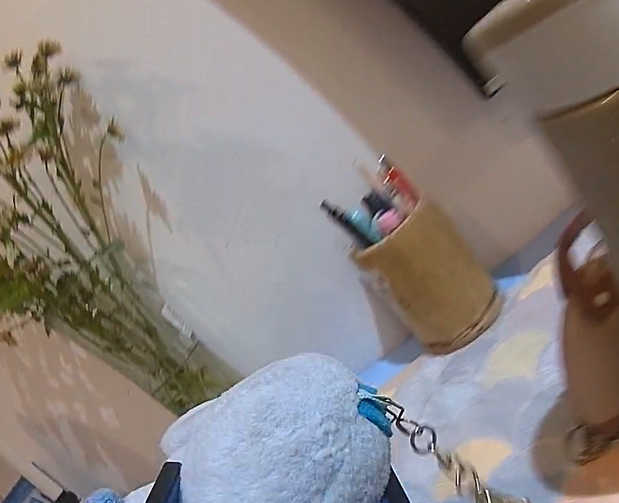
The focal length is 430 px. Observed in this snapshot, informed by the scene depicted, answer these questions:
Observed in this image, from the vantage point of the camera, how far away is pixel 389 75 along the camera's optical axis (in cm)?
38.4

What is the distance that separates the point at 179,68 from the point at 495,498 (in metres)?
0.443

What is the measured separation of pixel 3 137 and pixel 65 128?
93 millimetres

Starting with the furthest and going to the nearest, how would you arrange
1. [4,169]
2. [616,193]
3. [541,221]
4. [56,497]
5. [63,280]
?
[56,497]
[541,221]
[63,280]
[4,169]
[616,193]

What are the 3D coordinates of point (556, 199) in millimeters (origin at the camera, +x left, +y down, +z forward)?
(-262, -71, 400)

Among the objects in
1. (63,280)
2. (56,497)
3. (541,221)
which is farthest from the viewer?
(56,497)

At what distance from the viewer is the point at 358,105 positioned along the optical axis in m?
0.393

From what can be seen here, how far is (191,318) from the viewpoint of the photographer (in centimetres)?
45.2

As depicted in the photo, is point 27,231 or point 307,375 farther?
point 27,231

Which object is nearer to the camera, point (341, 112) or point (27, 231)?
point (27, 231)

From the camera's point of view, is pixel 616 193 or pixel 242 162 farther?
pixel 242 162

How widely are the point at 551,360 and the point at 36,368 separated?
0.596 metres

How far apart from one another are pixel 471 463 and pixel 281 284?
267 millimetres

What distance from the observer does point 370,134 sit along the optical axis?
39.9 centimetres

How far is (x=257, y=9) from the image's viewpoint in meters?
0.374

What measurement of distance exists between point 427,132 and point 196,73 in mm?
229

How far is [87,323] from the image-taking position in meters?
0.366

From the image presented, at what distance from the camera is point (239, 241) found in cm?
43.0

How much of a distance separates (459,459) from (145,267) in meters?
0.363

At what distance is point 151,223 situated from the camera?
0.430 m

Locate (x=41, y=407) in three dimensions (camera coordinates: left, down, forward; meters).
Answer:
(0.391, 0.207, 0.498)

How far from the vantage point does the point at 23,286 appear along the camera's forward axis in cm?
34.5

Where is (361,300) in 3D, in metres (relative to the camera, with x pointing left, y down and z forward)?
(-0.054, 0.050, 0.439)
